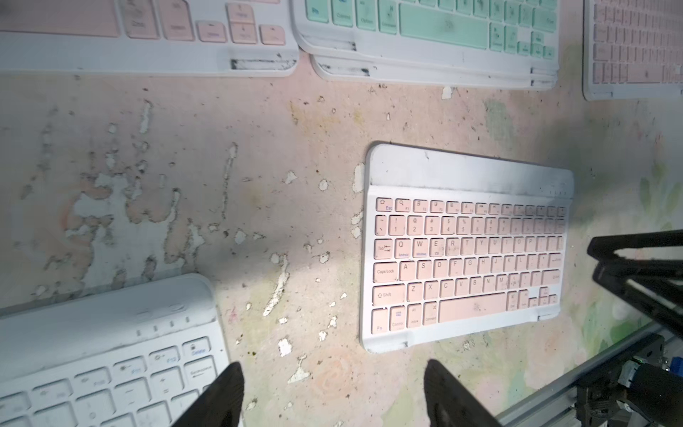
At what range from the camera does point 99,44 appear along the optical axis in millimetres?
115

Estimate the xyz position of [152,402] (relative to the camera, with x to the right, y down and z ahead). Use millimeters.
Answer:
(-106, 97, 137)

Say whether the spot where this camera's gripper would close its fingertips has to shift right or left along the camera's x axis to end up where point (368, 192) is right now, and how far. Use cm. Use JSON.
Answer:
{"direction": "right", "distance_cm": 2.3}

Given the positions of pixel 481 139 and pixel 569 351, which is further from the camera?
pixel 569 351

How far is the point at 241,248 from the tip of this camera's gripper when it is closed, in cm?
8.7

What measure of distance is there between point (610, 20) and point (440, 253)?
0.30m

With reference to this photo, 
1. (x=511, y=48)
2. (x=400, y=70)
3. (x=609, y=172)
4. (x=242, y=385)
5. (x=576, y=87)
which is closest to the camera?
(x=242, y=385)

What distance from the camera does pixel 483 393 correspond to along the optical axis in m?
0.24

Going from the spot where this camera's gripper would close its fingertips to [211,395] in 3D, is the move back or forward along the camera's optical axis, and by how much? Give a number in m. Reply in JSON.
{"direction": "back", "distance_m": 0.022}

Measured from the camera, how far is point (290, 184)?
0.15 metres

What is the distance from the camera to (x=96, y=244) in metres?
0.12

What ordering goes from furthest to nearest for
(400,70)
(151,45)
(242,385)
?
1. (400,70)
2. (151,45)
3. (242,385)

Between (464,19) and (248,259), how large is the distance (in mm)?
224

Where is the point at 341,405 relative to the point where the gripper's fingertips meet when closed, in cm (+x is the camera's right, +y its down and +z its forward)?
(0.4, 8.1, 8.9)

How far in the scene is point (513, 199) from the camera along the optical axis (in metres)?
0.23

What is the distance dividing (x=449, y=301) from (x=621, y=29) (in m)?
0.33

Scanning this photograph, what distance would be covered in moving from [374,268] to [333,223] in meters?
0.05

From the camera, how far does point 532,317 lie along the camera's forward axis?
0.26 meters

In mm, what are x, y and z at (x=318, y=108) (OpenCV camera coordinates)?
(-12, -69, 156)

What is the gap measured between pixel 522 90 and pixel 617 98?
5.98 inches

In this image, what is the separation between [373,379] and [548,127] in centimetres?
27.6

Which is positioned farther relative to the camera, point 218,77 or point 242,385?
point 218,77

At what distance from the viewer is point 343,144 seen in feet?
0.54

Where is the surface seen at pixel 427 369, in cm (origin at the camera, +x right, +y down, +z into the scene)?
(3.5, 5.3, 9.2)

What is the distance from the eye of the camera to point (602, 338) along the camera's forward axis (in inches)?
12.31

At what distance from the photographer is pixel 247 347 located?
155 millimetres

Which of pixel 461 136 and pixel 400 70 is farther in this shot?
pixel 461 136
